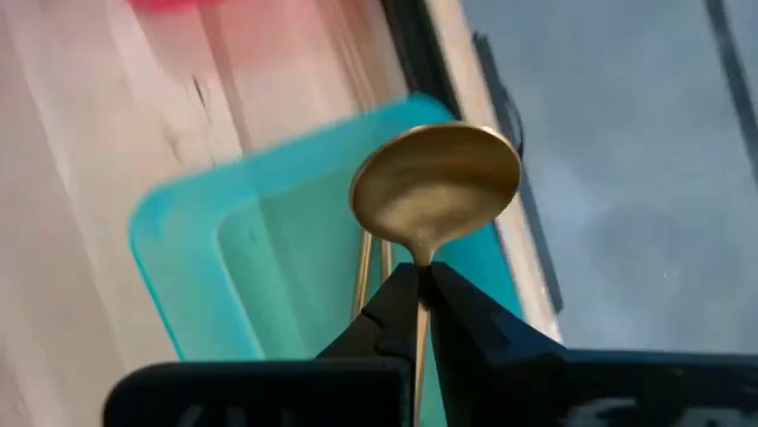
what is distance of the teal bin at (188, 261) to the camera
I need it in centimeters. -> 20.0
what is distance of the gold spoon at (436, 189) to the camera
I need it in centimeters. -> 10.4
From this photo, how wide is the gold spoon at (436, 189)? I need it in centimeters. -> 4.0
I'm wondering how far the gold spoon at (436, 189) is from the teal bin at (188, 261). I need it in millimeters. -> 154
